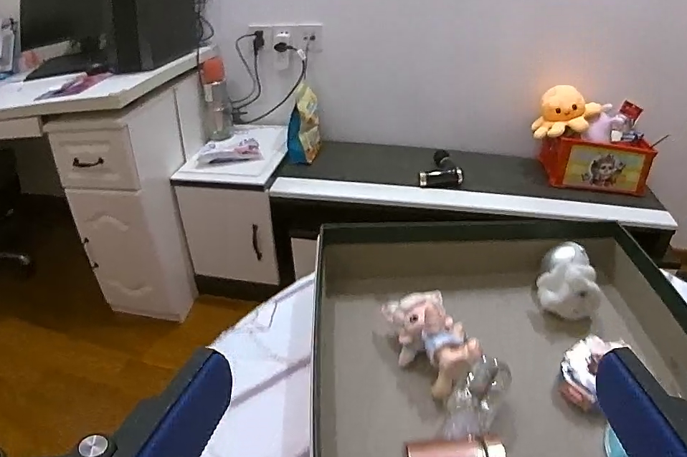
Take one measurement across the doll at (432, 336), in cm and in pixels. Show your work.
Real size ≈ 4.8 cm
Edge pixels: (399, 362), (453, 321)
Size in pixels = √((453 - 399)² + (362 - 321)²) = 68 px
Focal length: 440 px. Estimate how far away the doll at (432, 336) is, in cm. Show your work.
Depth = focal length × real size / size in pixels = 440 × 4.8 / 68 = 31.1 cm
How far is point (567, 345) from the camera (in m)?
0.33
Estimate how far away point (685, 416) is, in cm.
7.2
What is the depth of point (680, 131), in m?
1.36
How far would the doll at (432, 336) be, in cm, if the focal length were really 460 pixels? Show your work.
Depth = focal length × real size / size in pixels = 460 × 4.8 / 68 = 32.5 cm
